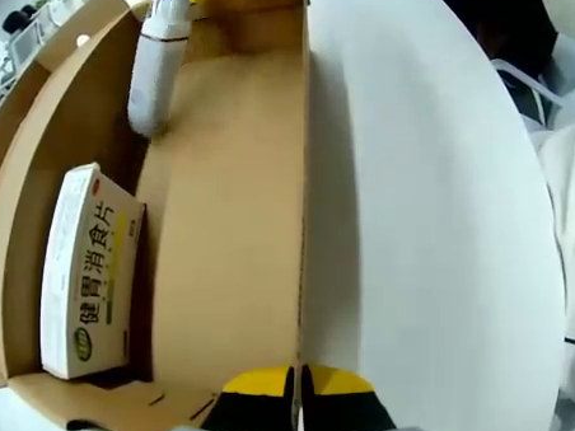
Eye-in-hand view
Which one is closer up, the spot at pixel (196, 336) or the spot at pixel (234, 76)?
The spot at pixel (196, 336)
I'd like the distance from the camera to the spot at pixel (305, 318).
14.8 cm
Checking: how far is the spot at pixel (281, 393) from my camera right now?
7.2 cm
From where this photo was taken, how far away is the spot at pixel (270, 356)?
13.7 cm
